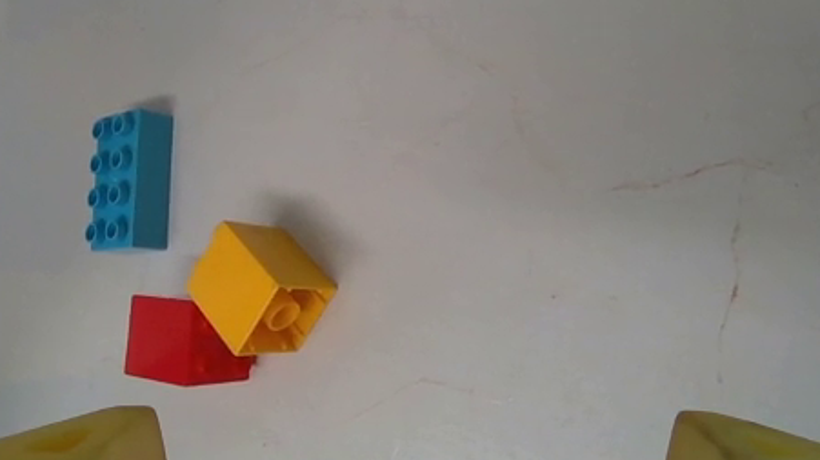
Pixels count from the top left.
Is it wrong to say the yellow lego located at (257, 288) isn't to the left of the blue lego located at (128, 199)?
No
If every pixel's x is replaced by the image width minus x, which side of the blue lego located at (128, 199) does the yellow lego located at (257, 288) land on, left or right?
Left
